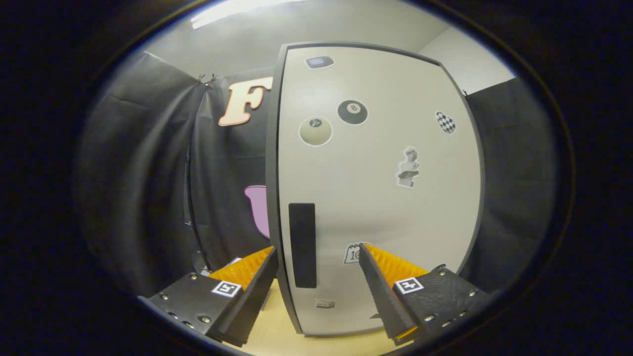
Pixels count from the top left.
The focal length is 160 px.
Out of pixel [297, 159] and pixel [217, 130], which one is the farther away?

pixel [217, 130]

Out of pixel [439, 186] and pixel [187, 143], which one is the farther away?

pixel [187, 143]

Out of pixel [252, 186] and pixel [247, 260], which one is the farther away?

pixel [252, 186]

